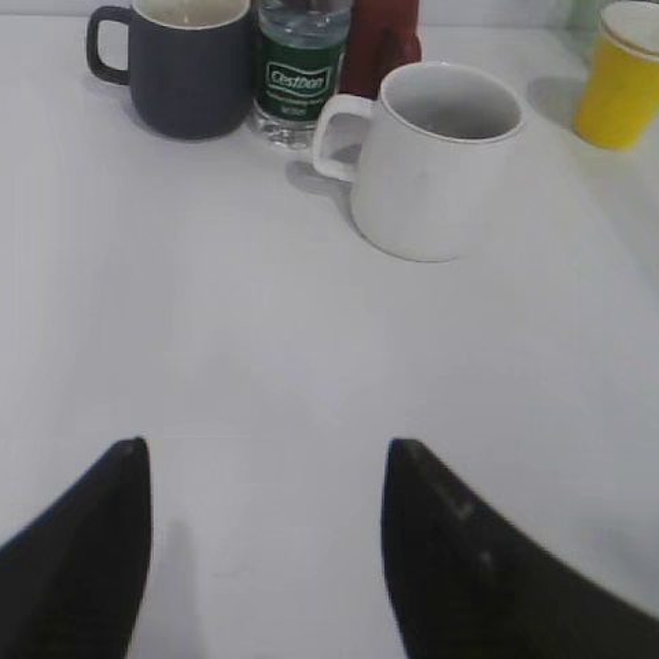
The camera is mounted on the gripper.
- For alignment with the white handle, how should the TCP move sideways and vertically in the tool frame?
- right 1.9 inches and up 1.6 inches
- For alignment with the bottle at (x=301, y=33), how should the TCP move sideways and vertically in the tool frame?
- right 1.0 inches and up 3.1 inches
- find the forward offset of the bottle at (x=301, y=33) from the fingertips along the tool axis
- 13.9 inches
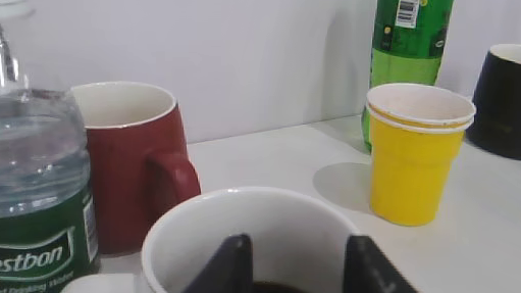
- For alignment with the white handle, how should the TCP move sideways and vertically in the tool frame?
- left 2.8 inches and down 1.6 inches
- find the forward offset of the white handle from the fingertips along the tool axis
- 1.6 inches
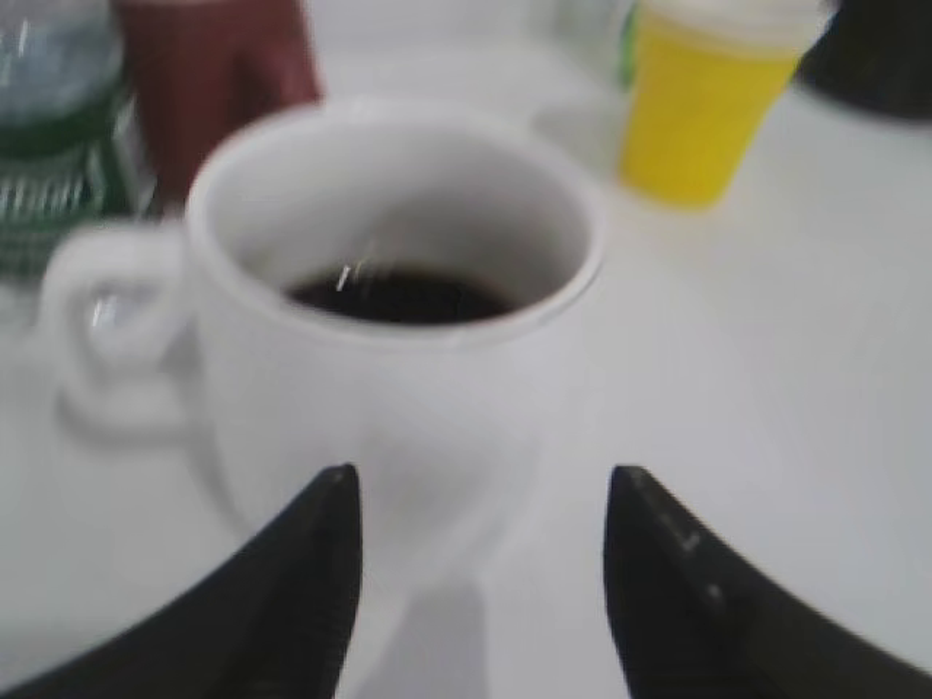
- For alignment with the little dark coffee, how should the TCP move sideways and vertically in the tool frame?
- left 0.8 inches and up 0.4 inches
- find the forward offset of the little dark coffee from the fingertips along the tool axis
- 3.2 inches
